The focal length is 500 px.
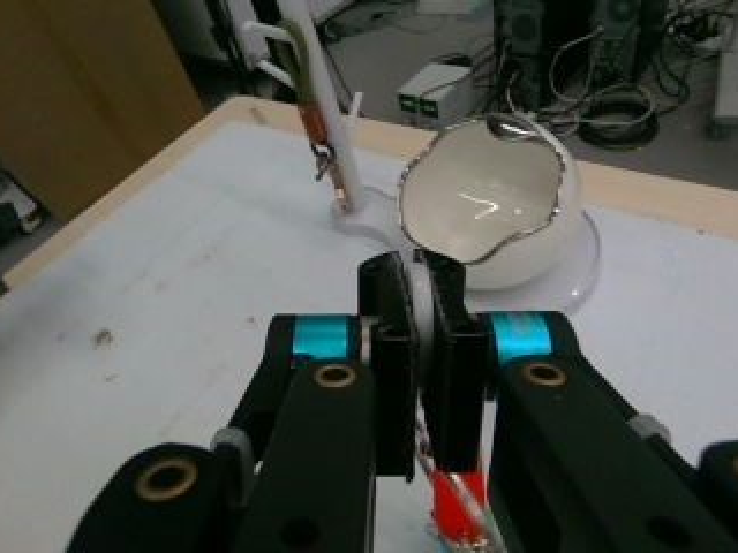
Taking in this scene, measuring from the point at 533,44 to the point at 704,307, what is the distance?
1.38 meters

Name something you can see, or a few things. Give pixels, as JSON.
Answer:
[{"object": "red tag", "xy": [455, 503]}]

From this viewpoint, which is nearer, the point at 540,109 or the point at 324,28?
the point at 540,109

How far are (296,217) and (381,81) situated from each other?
1669 millimetres

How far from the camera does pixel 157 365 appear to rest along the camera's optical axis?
438 mm

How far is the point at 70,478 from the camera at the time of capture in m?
0.38

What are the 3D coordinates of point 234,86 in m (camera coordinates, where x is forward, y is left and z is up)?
(2.261, 0.617, 0.868)

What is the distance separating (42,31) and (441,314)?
77.04 inches

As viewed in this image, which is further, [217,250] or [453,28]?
[453,28]

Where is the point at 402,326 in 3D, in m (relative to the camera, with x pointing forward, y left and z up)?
(0.087, -0.006, -0.009)

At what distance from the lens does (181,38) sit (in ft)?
7.38

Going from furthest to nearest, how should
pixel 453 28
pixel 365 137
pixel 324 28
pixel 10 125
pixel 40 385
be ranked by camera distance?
pixel 324 28, pixel 453 28, pixel 10 125, pixel 365 137, pixel 40 385

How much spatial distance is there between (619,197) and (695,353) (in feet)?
0.60

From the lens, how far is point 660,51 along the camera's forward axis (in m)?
1.67

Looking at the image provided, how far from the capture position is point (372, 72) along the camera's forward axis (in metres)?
2.09

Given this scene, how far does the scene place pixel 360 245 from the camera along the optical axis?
1.584 feet

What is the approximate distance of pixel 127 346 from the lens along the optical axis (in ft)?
1.52

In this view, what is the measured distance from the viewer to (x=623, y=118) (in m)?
1.52
